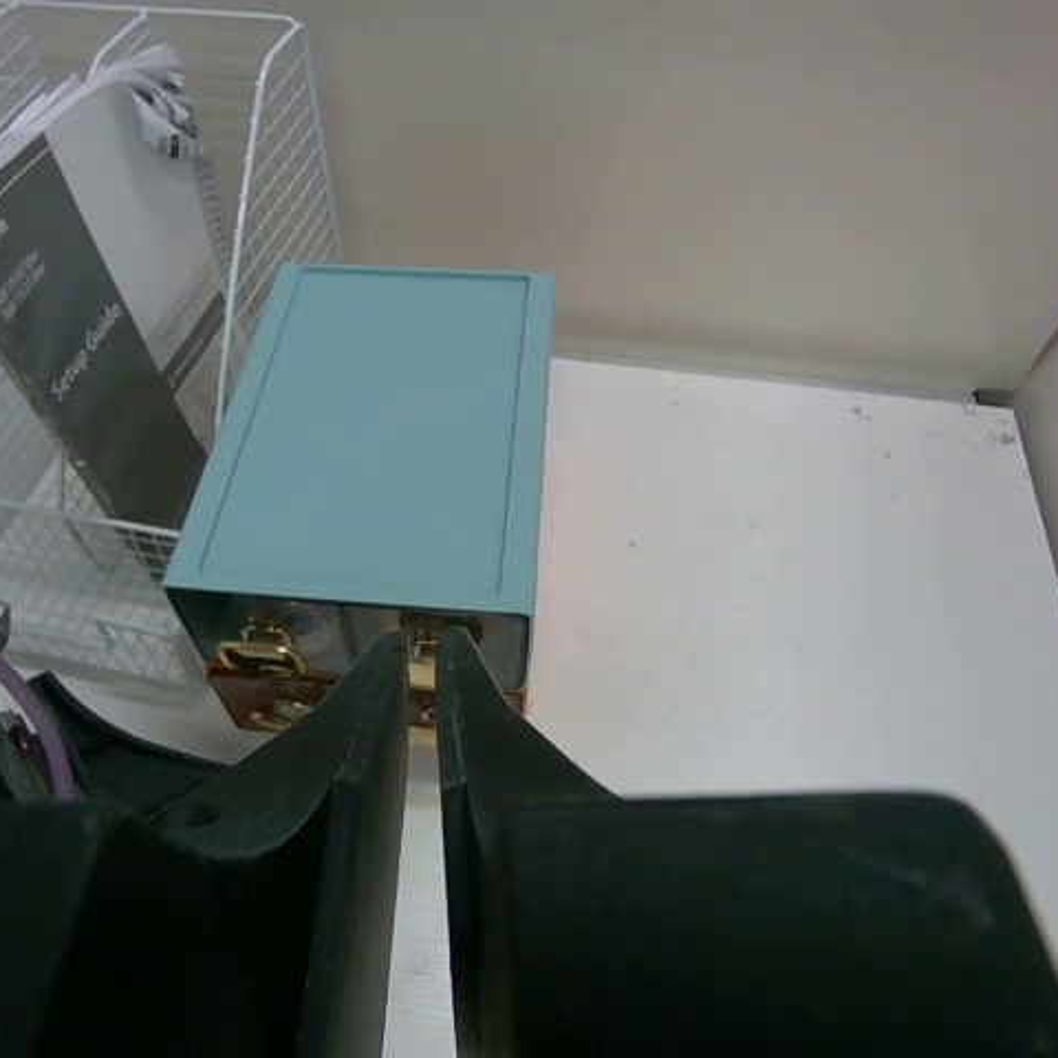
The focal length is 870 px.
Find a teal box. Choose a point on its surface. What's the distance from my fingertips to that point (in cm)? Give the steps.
Where the fingertips would meet: pixel (423, 648), depth ≈ 14.9 cm
Teal box: pixel (369, 501), depth ≈ 40.6 cm
Ahead = object depth - fingertip depth = 40.6 - 14.9 = 25.7 cm
Right of the fingertips ≈ -3.4 cm
Down from the fingertips ≈ -3.5 cm
Distance = √(ahead² + right² + down²) = √(25.7² + (-3.4)² + (-3.5)²) = 26.2 cm
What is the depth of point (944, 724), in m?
0.484
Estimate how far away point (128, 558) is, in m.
0.567
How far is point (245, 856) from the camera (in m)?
0.061
